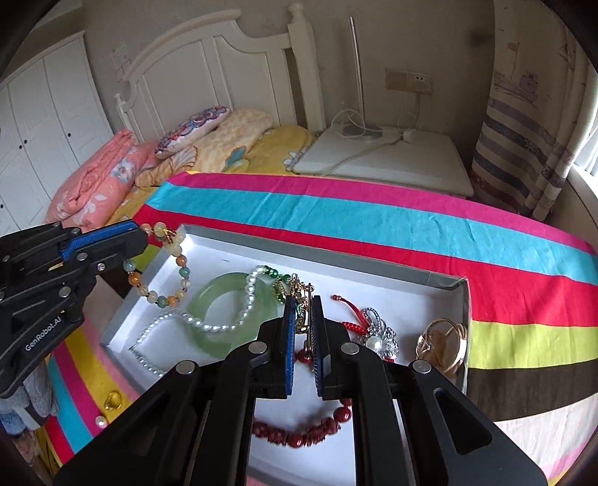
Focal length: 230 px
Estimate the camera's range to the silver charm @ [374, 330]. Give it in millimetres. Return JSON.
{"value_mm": 152}
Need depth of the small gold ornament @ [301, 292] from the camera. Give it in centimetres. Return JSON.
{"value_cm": 13.8}
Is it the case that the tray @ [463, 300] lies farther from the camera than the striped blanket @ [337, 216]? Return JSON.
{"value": false}
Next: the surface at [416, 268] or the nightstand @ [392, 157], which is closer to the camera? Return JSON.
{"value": "surface at [416, 268]"}
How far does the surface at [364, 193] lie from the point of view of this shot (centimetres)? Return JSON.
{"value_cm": 27.7}
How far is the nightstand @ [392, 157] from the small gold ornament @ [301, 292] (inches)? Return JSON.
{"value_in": 24.3}
